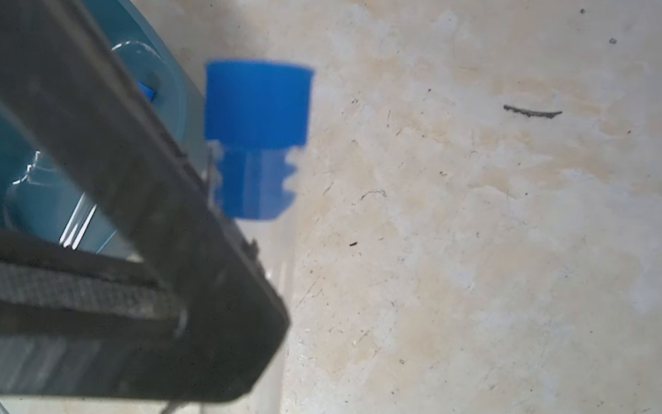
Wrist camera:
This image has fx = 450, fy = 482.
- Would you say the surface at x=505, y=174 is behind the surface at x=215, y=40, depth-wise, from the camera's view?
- No.
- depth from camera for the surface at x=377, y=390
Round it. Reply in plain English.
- In camera coordinates, the surface at x=377, y=390 has a depth of 12 inches.
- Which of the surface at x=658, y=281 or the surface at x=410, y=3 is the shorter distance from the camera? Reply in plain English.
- Of the surface at x=658, y=281 and the surface at x=410, y=3, the camera is closer to the surface at x=658, y=281.
